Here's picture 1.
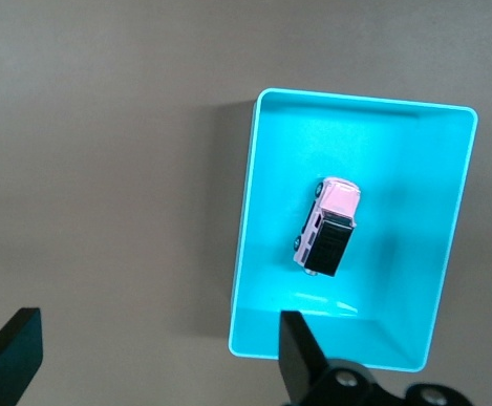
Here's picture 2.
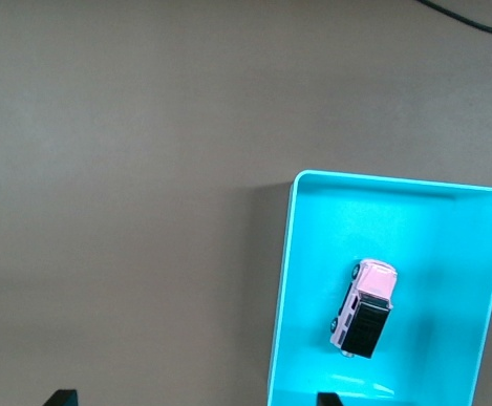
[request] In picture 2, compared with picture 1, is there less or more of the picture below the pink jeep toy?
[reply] less
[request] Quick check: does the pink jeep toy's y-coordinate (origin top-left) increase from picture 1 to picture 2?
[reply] yes
